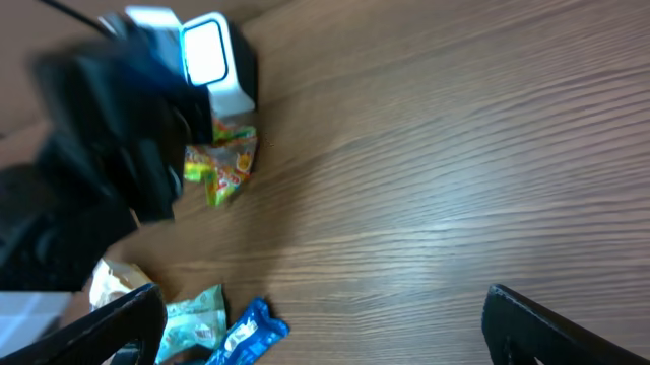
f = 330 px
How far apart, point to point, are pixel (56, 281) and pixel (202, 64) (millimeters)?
Roughly 349 millimeters in a straight line.
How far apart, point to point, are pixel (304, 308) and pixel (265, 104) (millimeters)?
Roughly 296 millimeters in a straight line.
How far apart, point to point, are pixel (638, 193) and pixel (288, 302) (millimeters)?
Roughly 389 millimeters in a straight line.
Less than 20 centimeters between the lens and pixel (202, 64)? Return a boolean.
false
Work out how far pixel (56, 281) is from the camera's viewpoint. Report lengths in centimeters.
Its depth is about 20.1 centimeters.
